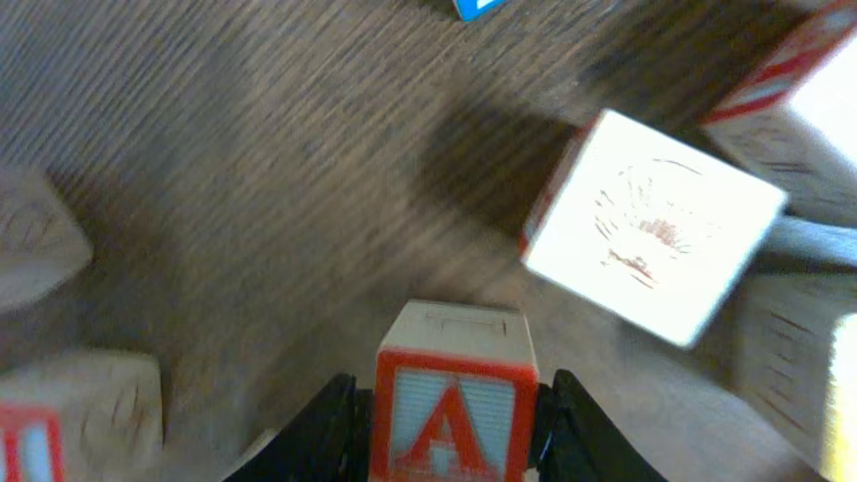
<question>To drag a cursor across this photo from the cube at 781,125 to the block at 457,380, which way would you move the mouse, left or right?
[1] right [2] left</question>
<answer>2</answer>
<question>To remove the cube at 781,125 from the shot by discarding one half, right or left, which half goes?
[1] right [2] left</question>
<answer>1</answer>
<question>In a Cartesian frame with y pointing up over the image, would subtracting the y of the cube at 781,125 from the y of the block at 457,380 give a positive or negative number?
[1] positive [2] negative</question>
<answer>2</answer>
